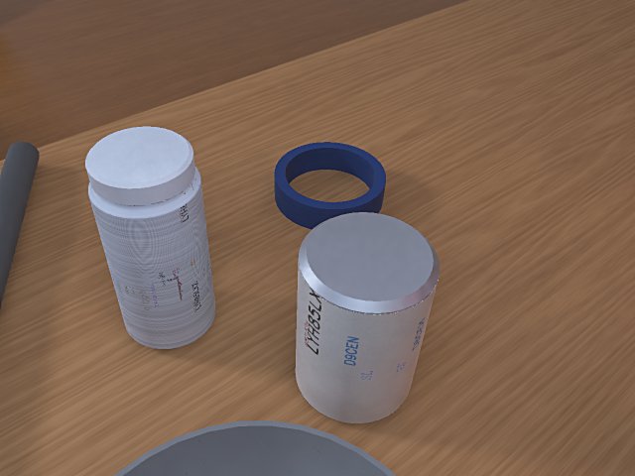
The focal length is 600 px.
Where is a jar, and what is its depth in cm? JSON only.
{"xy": [154, 234], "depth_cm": 32.2}
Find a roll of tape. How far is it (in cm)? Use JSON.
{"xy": [326, 160], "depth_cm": 54.2}
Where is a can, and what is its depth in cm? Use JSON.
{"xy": [361, 314], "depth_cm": 29.0}
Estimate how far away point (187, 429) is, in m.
0.35
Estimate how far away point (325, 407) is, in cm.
35.4
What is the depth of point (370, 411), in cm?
34.9
